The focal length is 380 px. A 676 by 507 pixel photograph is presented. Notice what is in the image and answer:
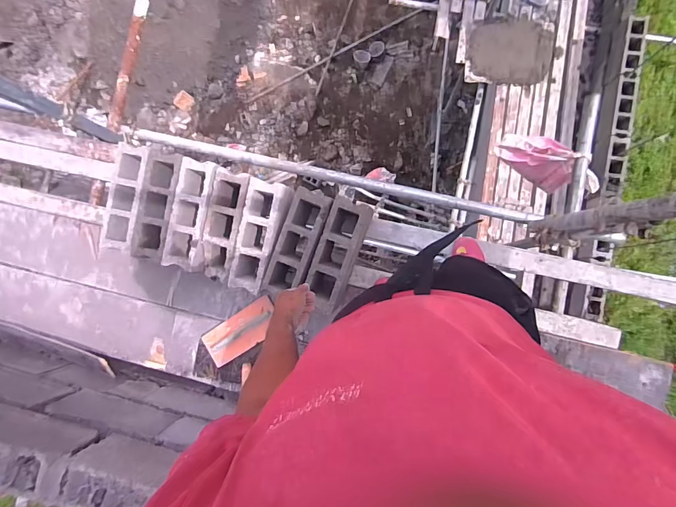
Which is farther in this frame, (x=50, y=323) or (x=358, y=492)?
(x=50, y=323)

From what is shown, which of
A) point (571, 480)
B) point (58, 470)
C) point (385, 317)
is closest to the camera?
point (571, 480)

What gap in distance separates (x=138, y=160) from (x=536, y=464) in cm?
167.0

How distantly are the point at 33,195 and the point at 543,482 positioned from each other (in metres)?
2.220

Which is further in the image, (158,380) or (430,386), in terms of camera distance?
(158,380)

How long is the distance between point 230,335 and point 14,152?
55.91 inches

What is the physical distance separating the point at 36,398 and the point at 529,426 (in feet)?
5.821

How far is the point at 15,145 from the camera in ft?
6.085

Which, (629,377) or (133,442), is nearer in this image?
(133,442)

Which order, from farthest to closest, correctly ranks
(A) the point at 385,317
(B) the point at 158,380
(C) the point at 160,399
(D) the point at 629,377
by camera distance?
(B) the point at 158,380
(C) the point at 160,399
(D) the point at 629,377
(A) the point at 385,317

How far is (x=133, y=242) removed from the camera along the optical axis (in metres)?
1.456

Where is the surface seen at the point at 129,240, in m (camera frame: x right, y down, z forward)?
(-0.794, -0.049, 1.460)

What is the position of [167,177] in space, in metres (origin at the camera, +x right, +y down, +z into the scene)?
(-0.658, -0.295, 1.478)

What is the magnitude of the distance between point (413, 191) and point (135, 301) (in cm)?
130.9

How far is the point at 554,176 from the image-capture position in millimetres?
1686

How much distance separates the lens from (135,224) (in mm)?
1451

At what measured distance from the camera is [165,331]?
1.678 meters

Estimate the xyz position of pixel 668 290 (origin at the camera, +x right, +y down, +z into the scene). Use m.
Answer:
(1.228, 0.139, 1.425)

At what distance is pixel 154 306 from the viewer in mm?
1683

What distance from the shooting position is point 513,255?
1.477m

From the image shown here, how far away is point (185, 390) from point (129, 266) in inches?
24.14

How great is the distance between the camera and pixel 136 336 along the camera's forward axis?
1691 millimetres

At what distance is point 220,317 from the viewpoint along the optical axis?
163.7 centimetres
